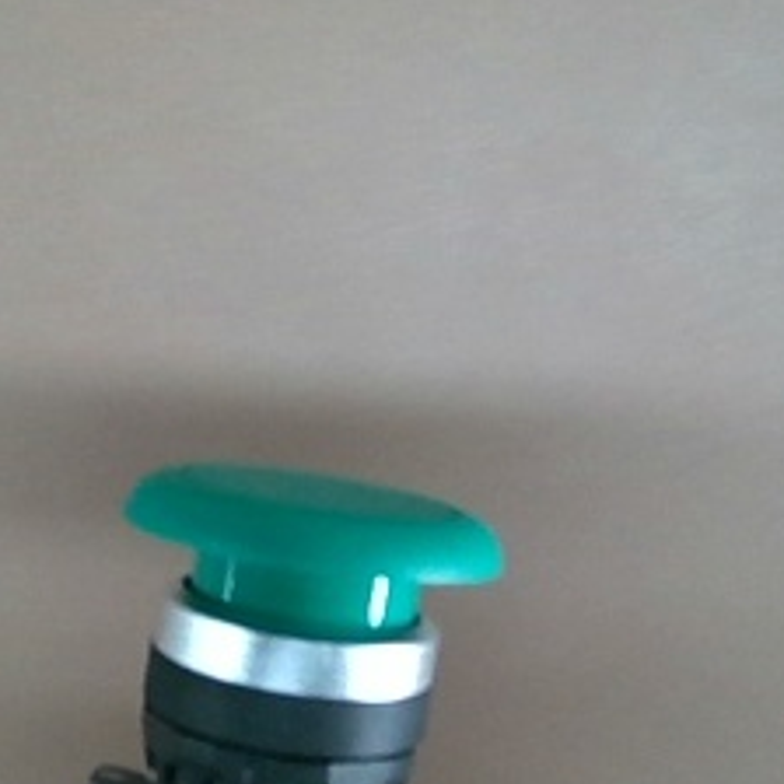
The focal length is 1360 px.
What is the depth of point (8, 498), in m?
0.30
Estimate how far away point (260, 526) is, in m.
0.14
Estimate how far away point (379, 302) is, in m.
0.29
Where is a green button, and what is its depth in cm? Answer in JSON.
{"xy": [320, 554], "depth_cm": 13.3}
